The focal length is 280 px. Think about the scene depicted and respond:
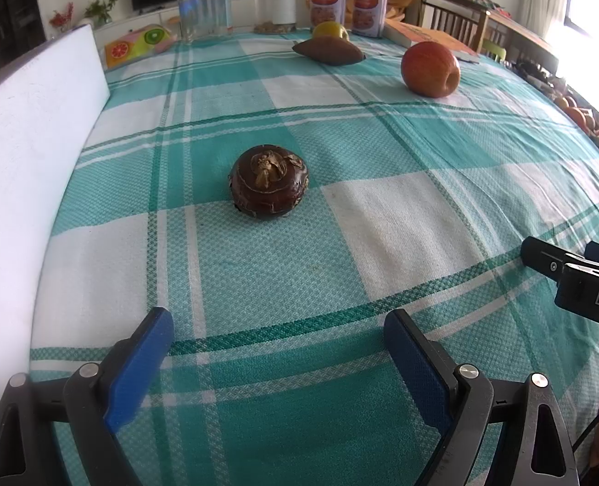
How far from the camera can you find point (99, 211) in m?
0.143

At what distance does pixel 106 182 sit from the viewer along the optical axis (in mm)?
160

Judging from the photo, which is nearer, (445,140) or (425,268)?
(425,268)

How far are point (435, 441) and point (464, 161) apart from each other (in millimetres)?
200

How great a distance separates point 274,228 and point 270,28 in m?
0.436

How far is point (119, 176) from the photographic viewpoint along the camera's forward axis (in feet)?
0.537

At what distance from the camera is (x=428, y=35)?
0.432 meters

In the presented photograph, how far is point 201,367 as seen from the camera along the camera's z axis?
101 millimetres

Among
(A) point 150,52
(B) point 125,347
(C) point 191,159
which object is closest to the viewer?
(B) point 125,347

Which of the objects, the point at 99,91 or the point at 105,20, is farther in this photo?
the point at 105,20

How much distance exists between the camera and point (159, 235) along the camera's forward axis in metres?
0.136

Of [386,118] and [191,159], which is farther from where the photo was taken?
[386,118]

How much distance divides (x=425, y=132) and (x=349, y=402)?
21.5cm

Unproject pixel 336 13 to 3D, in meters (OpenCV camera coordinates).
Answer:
(0.075, -0.396, 0.371)

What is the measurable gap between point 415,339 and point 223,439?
7.9cm

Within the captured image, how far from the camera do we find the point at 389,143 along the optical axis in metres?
0.197

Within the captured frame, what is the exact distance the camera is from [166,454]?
77 millimetres

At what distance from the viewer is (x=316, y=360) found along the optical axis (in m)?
0.107

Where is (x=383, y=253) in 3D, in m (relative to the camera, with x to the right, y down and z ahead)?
(0.042, 0.005, 0.137)

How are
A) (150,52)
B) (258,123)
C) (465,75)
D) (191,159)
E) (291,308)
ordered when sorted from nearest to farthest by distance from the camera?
1. (291,308)
2. (191,159)
3. (258,123)
4. (150,52)
5. (465,75)

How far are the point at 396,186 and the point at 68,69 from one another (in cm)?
27.5

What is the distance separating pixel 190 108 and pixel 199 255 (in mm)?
159

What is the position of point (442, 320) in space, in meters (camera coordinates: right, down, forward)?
(0.067, 0.036, 0.117)
